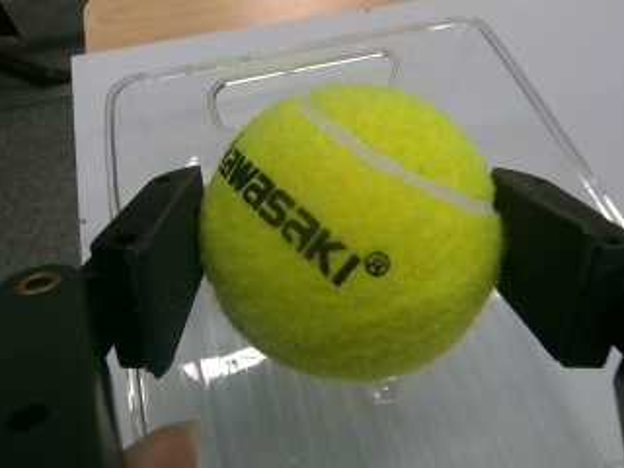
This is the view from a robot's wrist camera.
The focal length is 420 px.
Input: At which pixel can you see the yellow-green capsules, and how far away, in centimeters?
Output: I'd need a view that shows the yellow-green capsules, and this one doesn't.
Input: Does pixel (51, 41) appear closer to the camera than the tray at (529, 108) in this picture?
Output: no
Input: Estimate how far from the lens pixel (578, 162) is. Reply in plain English.
Output: That's 24.0 centimetres.
Input: Is pixel (168, 86) less than 30 centimetres from the camera?
Output: yes
